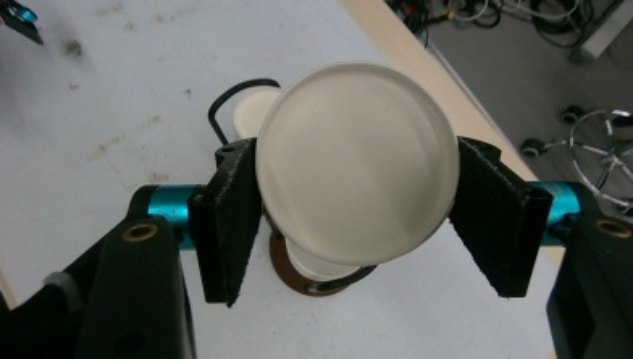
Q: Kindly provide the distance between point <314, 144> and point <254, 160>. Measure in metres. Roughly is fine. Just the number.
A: 0.02
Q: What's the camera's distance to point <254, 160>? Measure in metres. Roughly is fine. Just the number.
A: 0.10
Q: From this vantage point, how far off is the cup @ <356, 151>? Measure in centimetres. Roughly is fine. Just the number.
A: 10
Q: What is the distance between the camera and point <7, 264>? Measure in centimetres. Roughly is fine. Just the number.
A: 37
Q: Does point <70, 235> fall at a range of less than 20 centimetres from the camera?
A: no
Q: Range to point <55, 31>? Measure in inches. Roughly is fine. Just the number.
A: 18
